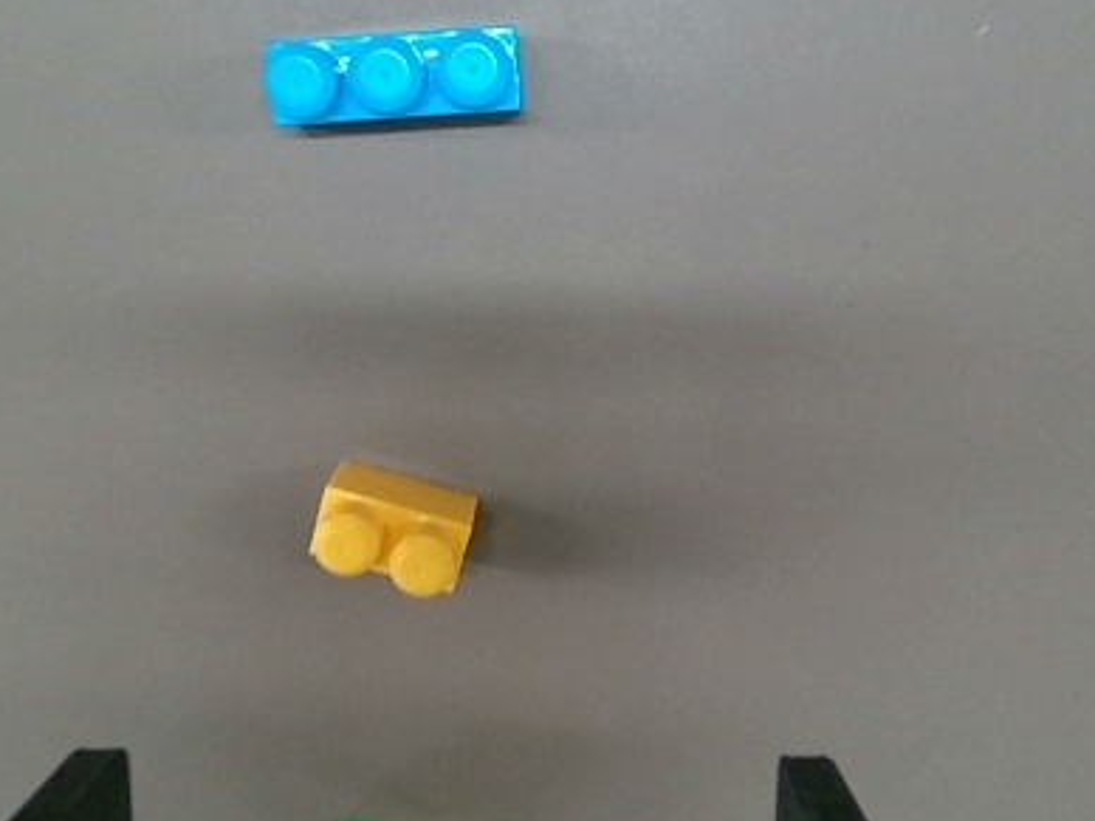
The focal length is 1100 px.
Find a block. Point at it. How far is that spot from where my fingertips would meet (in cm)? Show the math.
Where the fingertips would meet: at (459, 778), depth ≈ 16.4 cm
Block: at (441, 71), depth ≈ 39.9 cm
Ahead = object depth - fingertip depth = 39.9 - 16.4 = 23.5 cm
Right of the fingertips ≈ -2.1 cm
Down from the fingertips ≈ -16.9 cm
Distance = sqrt(ahead^2 + right^2 + down^2) = sqrt(23.5^2 + (-2.1)^2 + (-16.9)^2) = 29.0 cm
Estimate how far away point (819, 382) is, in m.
0.472
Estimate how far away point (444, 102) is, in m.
0.409
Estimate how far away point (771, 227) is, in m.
0.456
